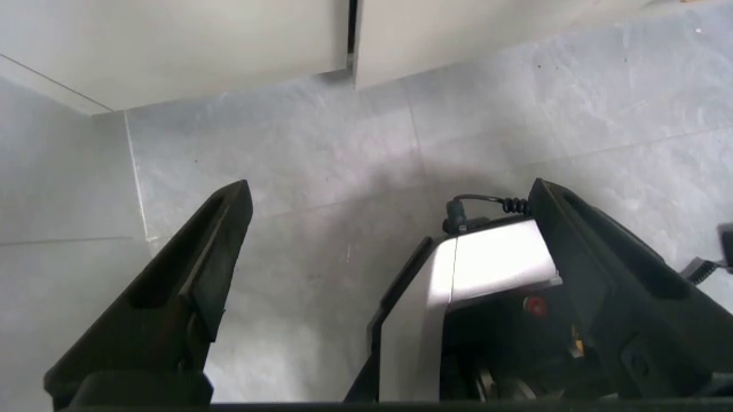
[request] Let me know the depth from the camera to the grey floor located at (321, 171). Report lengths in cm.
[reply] 76 cm
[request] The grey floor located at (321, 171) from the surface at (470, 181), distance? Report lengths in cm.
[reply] 31 cm
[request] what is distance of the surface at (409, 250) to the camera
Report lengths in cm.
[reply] 77 cm
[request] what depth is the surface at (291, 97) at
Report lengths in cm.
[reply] 75 cm
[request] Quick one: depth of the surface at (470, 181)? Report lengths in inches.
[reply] 31 in
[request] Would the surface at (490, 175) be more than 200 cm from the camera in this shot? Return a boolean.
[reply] false
